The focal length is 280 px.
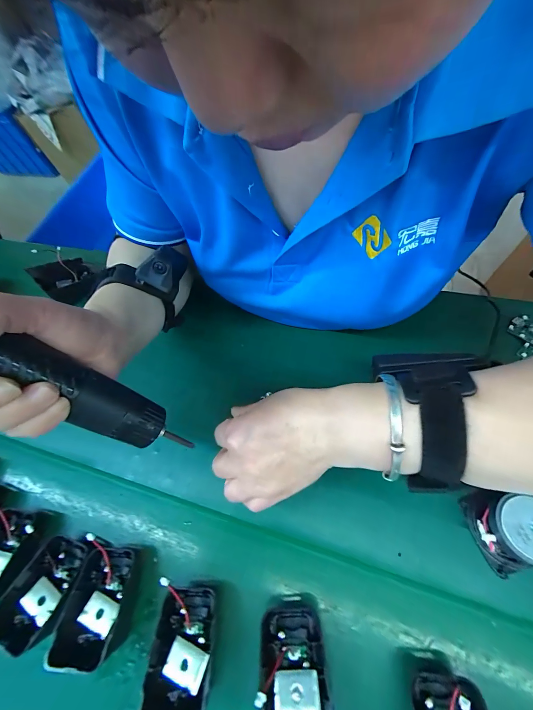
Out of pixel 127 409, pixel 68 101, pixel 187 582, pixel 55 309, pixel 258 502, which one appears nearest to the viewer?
pixel 55 309

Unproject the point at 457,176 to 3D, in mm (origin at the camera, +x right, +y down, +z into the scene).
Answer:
(113, -106, 163)

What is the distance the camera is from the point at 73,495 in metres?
0.277

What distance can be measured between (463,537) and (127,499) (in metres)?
0.294

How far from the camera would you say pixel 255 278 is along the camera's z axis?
0.879 ft

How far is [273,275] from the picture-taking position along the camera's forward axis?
0.266 m

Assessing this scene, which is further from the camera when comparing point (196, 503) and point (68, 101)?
point (68, 101)

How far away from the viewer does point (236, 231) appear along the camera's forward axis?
0.751 feet

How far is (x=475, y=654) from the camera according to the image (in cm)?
19.3

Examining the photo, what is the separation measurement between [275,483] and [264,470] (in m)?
0.013

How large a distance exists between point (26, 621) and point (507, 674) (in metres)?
0.347

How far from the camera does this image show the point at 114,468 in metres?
0.277

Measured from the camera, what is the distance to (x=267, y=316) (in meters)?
0.343

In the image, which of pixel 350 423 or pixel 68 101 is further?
pixel 68 101

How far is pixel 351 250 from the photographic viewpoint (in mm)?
226

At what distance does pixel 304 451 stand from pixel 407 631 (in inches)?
6.37

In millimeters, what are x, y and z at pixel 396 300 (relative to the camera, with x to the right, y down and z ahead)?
(114, -48, 243)

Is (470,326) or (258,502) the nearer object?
(258,502)

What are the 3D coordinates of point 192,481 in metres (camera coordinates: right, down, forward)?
(-0.072, 0.123, 0.266)

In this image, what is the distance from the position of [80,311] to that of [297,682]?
0.284 m

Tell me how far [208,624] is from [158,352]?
242mm

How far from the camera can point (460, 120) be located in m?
0.132

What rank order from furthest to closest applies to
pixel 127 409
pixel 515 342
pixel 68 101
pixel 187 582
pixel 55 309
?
pixel 68 101 → pixel 515 342 → pixel 187 582 → pixel 127 409 → pixel 55 309
